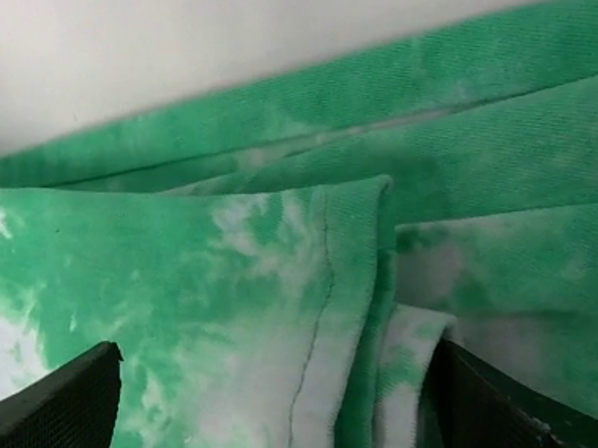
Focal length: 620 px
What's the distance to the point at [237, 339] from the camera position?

about 15.6 cm

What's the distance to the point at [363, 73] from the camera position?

about 15.6 cm

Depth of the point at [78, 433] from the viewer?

about 11.1 cm

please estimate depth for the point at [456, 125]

about 13.5 cm

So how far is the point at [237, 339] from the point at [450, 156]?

about 6.8 cm

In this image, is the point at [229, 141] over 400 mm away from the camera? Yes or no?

no

